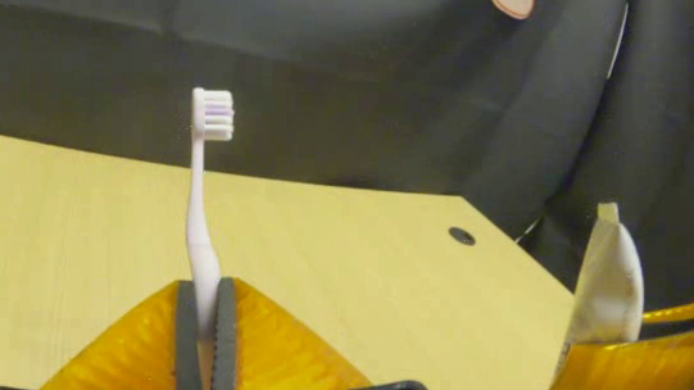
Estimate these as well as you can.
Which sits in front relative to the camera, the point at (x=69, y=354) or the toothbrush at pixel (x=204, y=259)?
The toothbrush at pixel (x=204, y=259)
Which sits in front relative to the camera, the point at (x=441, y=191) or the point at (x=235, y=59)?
The point at (x=235, y=59)
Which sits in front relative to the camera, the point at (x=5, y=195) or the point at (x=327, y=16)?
The point at (x=5, y=195)
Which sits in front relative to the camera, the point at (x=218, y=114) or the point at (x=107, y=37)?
The point at (x=218, y=114)
